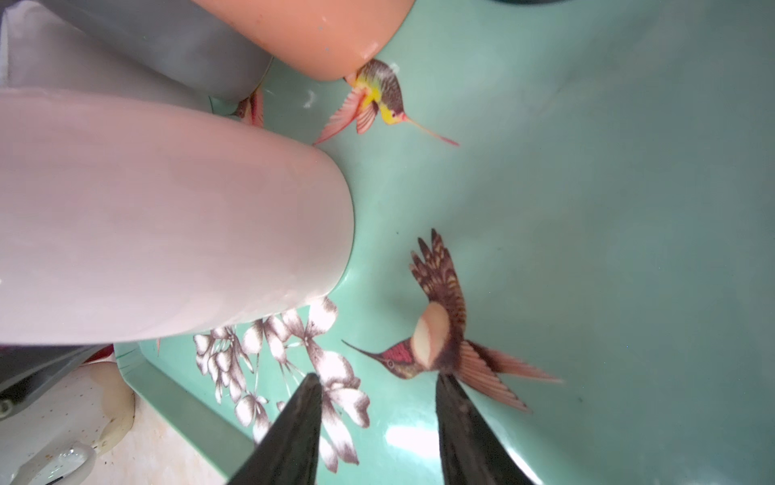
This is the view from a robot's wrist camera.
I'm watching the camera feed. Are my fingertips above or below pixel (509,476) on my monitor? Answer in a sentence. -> In the 2D image, the fingertips are above pixel (509,476).
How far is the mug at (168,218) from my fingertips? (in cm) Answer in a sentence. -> The distance from the fingertips to the mug at (168,218) is 8.2 centimeters.
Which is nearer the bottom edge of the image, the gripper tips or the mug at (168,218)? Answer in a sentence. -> The gripper tips are closer to the bottom edge than the mug at (168,218).
